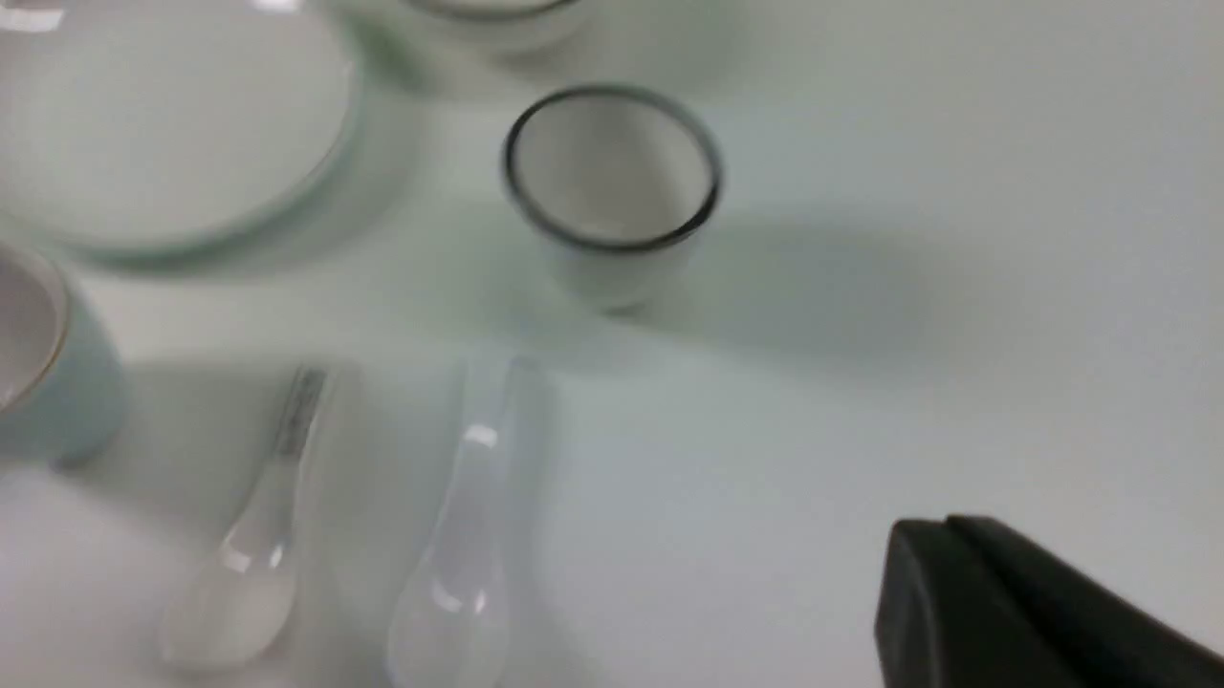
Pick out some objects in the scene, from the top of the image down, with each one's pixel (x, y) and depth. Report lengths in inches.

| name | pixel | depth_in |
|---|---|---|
| white plate | [128, 127] | 15.4 |
| light blue cup | [63, 399] | 10.8 |
| white spoon | [240, 600] | 12.1 |
| white spoon | [449, 627] | 12.1 |

